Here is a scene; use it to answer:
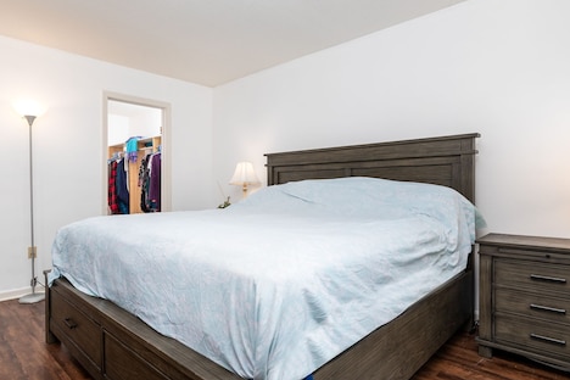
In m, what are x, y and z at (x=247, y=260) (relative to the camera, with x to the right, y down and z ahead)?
(-0.12, 0.22, 1.11)

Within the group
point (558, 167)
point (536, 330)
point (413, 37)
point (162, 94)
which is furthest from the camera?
point (162, 94)

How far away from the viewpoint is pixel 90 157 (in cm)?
362

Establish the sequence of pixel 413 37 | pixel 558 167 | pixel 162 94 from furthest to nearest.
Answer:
1. pixel 162 94
2. pixel 413 37
3. pixel 558 167

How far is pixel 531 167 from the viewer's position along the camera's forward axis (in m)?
2.45

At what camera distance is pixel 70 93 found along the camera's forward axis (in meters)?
3.48

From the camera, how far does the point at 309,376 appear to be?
104 cm

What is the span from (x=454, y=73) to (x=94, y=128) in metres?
3.33

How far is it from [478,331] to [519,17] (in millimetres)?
2045

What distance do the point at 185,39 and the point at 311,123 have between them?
1388 mm

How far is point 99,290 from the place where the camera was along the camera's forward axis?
1665mm

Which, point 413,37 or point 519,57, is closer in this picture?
point 519,57

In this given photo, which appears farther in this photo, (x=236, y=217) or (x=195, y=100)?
(x=195, y=100)

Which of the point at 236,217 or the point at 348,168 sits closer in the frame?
the point at 236,217

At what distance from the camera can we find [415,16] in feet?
9.61

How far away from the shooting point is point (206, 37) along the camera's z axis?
3202 mm

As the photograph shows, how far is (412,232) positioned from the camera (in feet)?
5.92

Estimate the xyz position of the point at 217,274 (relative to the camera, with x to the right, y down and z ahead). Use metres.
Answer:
(-0.21, 0.27, 1.10)

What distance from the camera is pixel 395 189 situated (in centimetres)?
249

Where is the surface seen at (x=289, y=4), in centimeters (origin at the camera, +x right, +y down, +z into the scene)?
(2, -133, 269)

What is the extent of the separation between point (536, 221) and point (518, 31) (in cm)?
124

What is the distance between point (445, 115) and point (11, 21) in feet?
11.3

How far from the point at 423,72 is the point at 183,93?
2.80 meters
